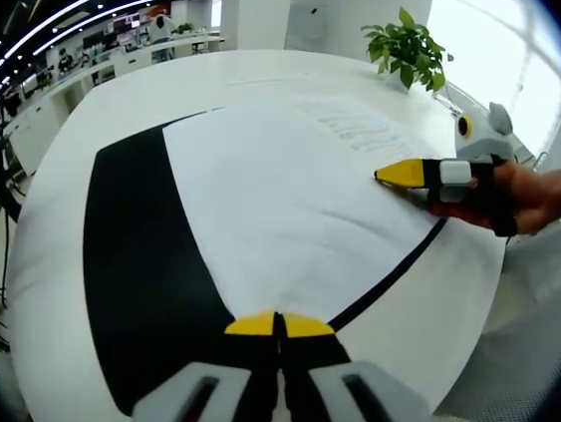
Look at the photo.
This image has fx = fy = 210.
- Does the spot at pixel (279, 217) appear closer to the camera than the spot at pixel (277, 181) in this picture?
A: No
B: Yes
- B
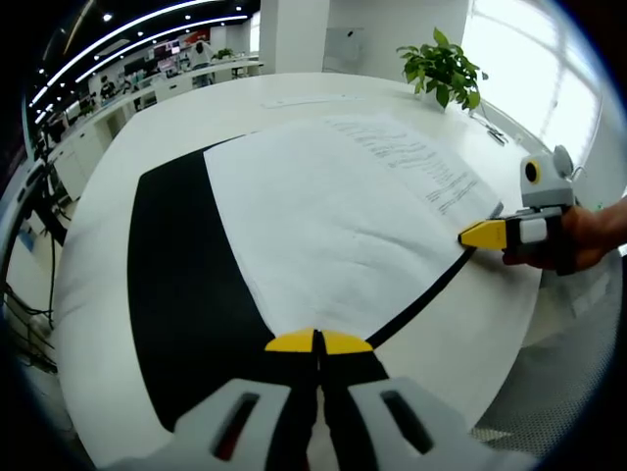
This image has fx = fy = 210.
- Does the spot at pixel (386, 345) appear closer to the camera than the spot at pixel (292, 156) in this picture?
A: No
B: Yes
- B
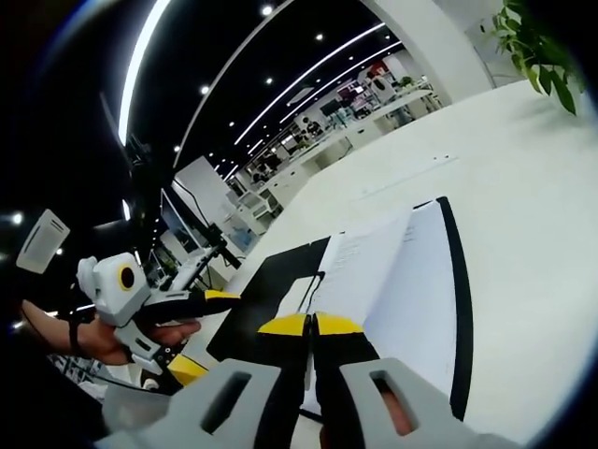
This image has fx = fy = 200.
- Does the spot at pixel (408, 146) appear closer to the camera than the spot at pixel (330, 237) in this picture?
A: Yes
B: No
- B
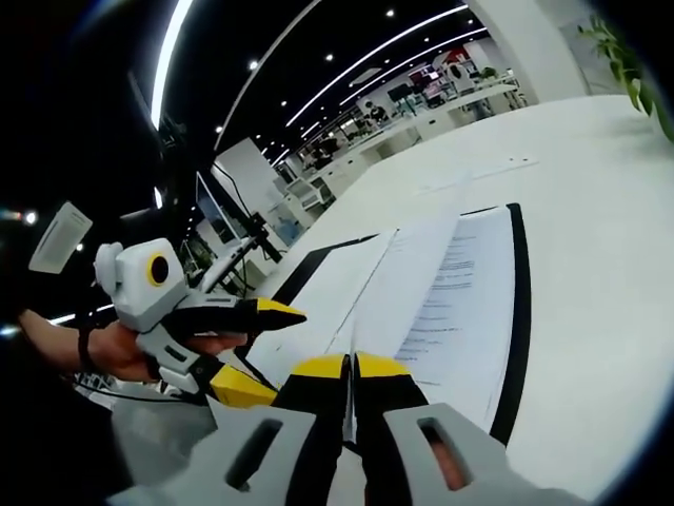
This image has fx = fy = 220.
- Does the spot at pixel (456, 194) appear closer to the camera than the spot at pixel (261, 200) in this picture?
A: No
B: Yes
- B
